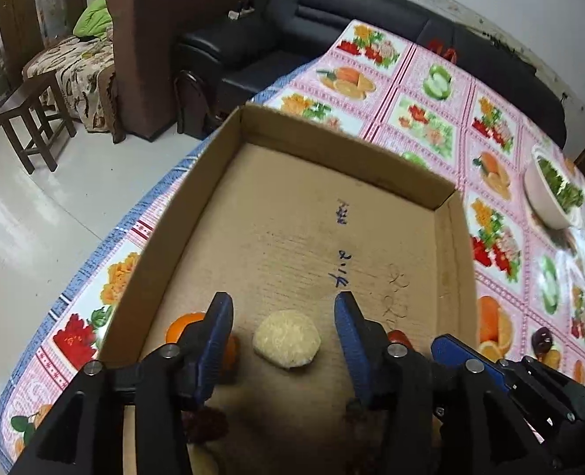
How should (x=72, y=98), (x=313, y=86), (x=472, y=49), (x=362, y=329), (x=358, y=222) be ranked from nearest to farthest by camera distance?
1. (x=362, y=329)
2. (x=358, y=222)
3. (x=313, y=86)
4. (x=472, y=49)
5. (x=72, y=98)

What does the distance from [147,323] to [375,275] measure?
15.3 centimetres

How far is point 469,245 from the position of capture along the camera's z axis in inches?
7.04

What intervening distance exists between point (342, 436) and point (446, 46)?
56.00 inches

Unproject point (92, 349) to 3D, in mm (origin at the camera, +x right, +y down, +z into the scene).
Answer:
(-122, 71, 124)

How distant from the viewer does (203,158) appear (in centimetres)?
16.6

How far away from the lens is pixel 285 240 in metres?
0.18

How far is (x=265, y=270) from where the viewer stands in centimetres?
17.2

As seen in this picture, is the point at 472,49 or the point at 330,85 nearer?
the point at 330,85

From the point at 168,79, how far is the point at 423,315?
4.427ft

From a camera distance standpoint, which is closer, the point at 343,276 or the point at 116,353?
the point at 116,353

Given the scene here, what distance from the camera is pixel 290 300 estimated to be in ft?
0.54

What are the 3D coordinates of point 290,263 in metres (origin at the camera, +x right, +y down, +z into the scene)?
(-0.001, 0.017, 0.177)

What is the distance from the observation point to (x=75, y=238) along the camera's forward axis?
90.9 centimetres

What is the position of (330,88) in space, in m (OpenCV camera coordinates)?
(0.049, -0.184, 0.299)

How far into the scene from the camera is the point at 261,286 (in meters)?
0.17

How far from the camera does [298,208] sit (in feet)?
0.66

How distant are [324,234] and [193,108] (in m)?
1.22

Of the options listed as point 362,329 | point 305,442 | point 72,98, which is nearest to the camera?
point 362,329

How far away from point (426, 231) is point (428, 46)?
3.976 ft

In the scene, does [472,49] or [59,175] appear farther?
[59,175]

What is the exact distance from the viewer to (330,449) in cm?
12.3

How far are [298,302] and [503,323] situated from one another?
0.20 metres
